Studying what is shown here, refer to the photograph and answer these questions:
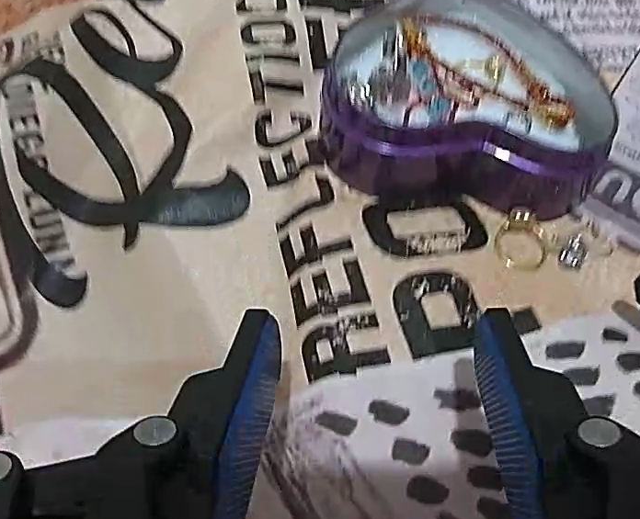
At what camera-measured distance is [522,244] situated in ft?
0.58

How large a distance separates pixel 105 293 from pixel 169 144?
0.06m

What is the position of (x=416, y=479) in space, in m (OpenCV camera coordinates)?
(0.022, 0.054, 0.130)

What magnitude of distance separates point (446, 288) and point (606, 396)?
0.06 meters

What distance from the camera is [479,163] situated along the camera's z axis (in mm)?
173

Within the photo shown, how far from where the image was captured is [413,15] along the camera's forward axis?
198mm

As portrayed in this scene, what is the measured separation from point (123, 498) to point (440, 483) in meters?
0.08

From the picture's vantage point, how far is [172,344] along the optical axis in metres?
0.17

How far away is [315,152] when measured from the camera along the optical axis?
194 millimetres

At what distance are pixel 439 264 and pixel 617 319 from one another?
60mm

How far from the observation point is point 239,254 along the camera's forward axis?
180 mm

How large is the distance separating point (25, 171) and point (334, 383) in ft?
0.45

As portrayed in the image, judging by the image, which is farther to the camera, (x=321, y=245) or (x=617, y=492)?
(x=321, y=245)

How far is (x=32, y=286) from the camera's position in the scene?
181mm

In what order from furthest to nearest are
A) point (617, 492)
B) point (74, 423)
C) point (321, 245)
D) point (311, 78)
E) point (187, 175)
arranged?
point (311, 78)
point (187, 175)
point (321, 245)
point (74, 423)
point (617, 492)

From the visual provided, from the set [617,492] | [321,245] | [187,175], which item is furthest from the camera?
[187,175]

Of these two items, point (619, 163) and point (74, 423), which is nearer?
point (74, 423)

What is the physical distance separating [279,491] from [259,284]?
65mm

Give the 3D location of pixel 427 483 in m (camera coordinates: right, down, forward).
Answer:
(0.025, 0.055, 0.129)

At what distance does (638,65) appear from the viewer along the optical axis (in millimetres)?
229

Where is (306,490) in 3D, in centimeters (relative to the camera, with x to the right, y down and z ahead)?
(-0.4, 5.7, 13.1)

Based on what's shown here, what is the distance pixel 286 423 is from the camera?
0.14 metres

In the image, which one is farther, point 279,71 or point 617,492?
point 279,71
